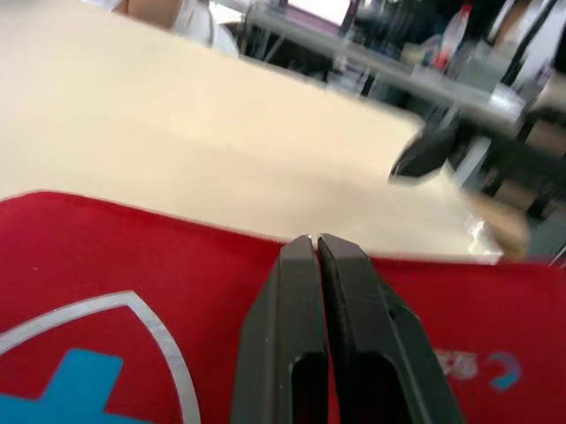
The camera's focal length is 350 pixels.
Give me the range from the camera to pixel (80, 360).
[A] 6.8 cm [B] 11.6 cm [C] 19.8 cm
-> [B]
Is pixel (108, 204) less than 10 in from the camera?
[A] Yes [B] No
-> [A]
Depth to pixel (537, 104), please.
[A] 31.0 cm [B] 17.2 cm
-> [B]
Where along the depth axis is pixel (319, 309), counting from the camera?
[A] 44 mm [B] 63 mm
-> [B]
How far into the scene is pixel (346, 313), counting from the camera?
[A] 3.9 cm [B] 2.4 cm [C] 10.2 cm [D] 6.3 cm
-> [D]
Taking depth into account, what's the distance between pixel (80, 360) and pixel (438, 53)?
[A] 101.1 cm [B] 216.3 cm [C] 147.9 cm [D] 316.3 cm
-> [C]
